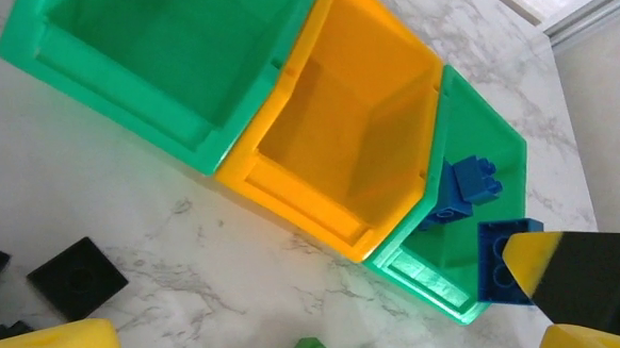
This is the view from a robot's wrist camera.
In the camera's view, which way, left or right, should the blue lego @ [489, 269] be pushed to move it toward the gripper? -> left
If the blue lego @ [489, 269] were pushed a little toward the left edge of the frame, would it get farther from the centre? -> no
